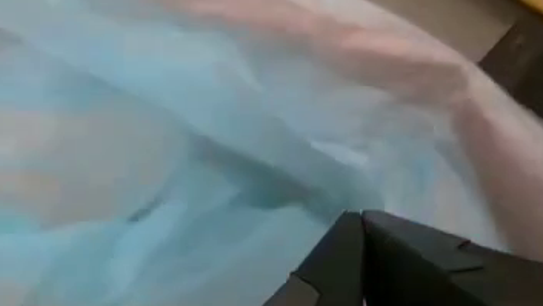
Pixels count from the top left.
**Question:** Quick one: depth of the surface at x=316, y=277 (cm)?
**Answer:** 7 cm

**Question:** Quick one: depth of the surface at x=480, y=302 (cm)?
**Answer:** 5 cm

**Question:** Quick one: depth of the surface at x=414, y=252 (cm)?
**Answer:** 8 cm

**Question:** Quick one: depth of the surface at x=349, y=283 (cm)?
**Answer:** 7 cm

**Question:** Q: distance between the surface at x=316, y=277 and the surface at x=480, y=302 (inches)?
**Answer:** 1 in

